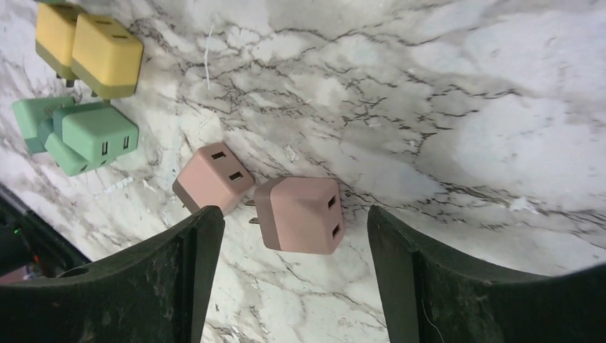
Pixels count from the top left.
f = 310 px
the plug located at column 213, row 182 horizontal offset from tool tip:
Left 5.3cm
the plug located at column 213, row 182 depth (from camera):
19.9cm
